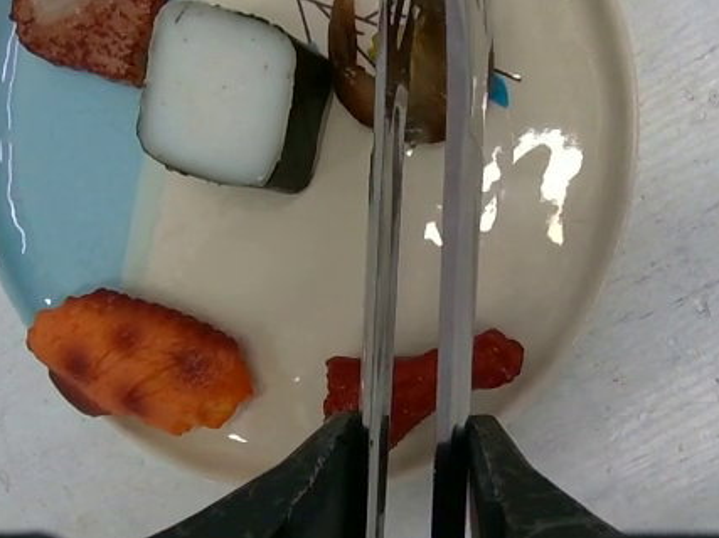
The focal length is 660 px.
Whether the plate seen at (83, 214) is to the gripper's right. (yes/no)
No
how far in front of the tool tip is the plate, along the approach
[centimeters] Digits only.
9.0
